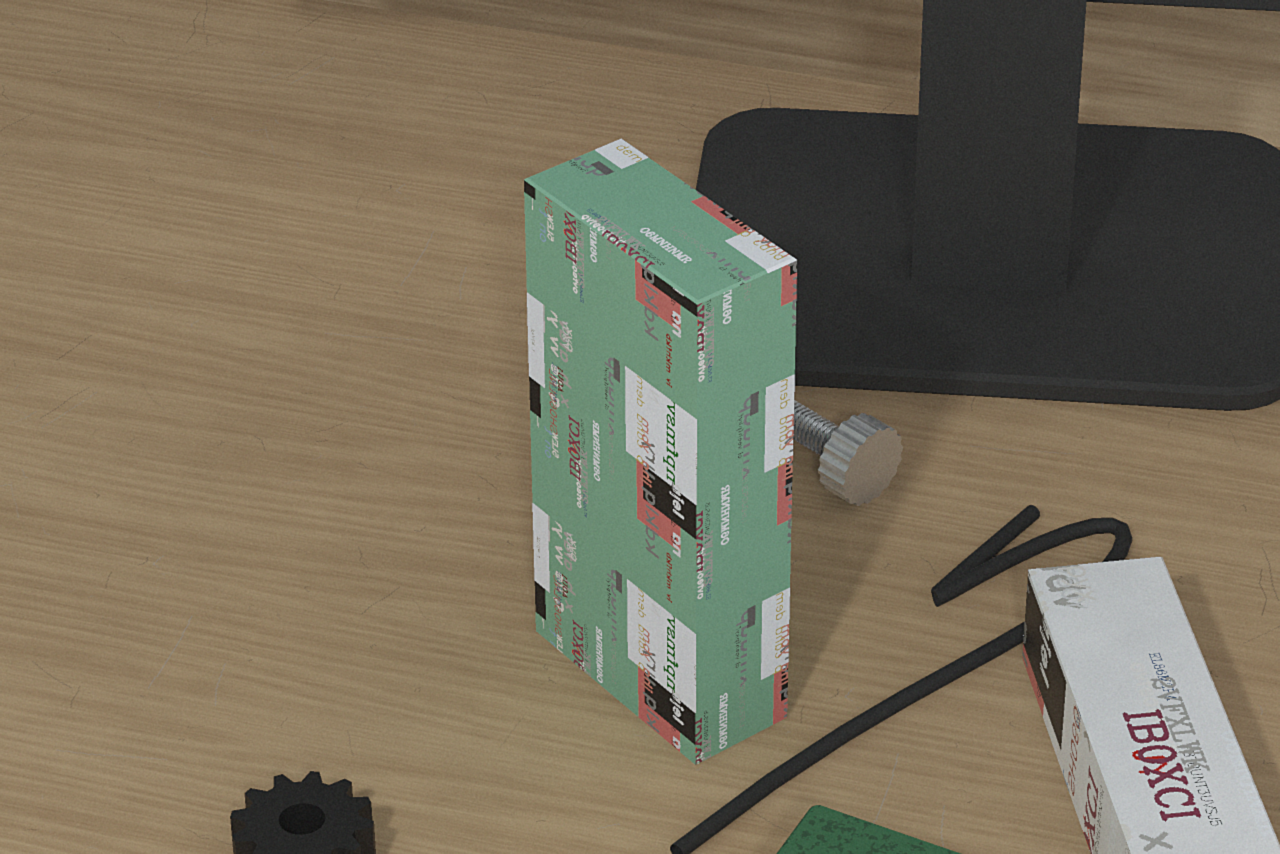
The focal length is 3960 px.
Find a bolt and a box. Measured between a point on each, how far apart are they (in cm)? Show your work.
Bolt: pixel (850, 453), depth ≈ 130.7 cm
Box: pixel (661, 445), depth ≈ 116.1 cm
Gap in the image plane ≈ 6.3 cm
Depth gap = 130.7 - 116.1 = 14.6 cm
Total distance = √(gap in the image plane² + depth gap²) = √(6.3² + 14.6²) = 15.9 cm
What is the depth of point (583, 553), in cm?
122.4
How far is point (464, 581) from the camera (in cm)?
129.2
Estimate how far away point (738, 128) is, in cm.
149.5
